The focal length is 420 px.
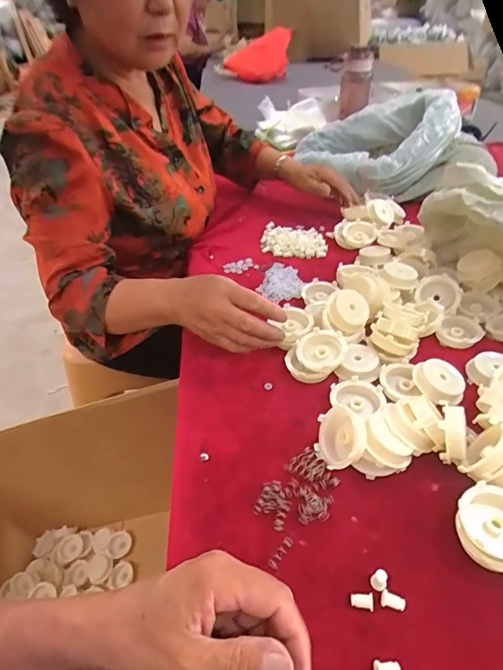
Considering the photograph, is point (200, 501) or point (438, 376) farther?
point (438, 376)

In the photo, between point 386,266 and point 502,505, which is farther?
point 386,266

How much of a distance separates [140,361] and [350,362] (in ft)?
1.514

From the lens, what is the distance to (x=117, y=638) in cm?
24.6

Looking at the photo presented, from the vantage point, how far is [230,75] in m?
2.299

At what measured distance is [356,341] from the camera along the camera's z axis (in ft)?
1.732

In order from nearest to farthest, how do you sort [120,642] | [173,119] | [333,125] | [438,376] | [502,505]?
[120,642], [502,505], [438,376], [173,119], [333,125]

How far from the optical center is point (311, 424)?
0.445 meters

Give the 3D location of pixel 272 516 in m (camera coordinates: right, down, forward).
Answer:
(0.019, 0.160, 0.368)

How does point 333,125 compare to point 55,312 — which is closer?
point 55,312

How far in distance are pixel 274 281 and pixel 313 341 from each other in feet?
0.577

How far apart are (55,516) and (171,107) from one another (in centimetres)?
91.2

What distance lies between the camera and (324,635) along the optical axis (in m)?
0.300

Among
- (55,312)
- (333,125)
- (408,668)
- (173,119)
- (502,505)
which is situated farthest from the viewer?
(333,125)

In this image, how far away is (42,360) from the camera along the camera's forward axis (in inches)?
60.19

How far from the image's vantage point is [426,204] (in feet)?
2.121

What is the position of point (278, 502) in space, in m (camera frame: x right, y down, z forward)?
(0.024, 0.150, 0.375)

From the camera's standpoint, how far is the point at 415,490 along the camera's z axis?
0.386 m

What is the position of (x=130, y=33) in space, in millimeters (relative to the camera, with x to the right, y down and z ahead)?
(-177, -442, 612)

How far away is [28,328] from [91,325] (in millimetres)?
1265

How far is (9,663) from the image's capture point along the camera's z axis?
25.8cm

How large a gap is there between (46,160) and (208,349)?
0.319 metres

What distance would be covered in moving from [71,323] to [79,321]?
16mm
